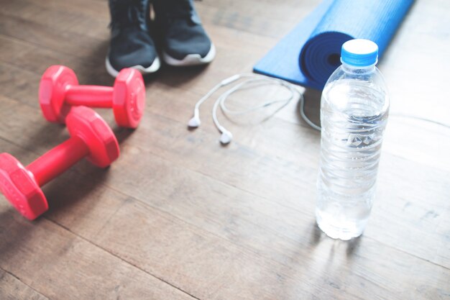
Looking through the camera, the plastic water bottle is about 31 in away.
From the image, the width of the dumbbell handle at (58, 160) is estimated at 1 in.
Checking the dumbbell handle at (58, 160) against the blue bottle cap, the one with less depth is the blue bottle cap.
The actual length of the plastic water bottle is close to 9 in.
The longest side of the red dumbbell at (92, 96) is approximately 5 in.
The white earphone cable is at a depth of 40 in.
